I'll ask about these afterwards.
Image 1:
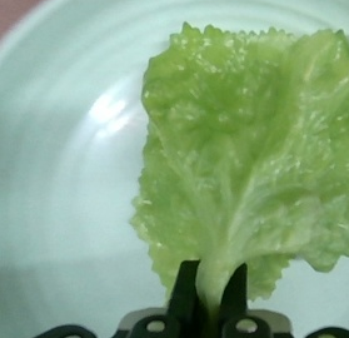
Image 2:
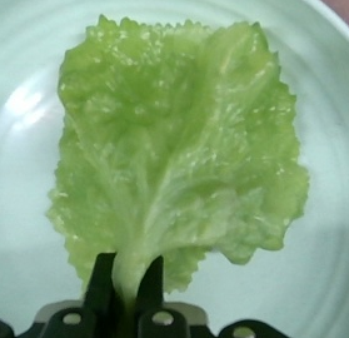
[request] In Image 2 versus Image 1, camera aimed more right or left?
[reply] right
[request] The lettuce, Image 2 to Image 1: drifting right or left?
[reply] right
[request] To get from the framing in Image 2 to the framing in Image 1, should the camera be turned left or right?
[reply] left
